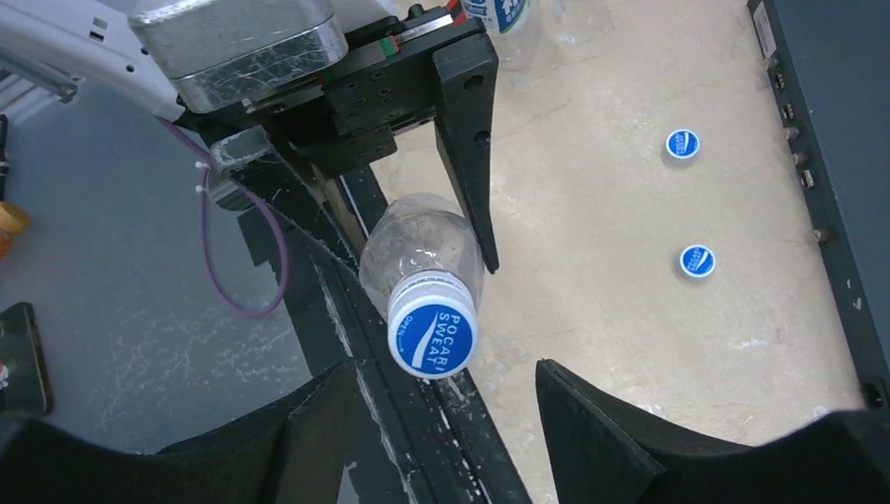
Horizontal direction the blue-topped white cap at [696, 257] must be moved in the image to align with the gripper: left.
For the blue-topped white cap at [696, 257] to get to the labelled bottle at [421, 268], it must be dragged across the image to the left.
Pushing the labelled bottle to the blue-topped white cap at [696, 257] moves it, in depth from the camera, farther
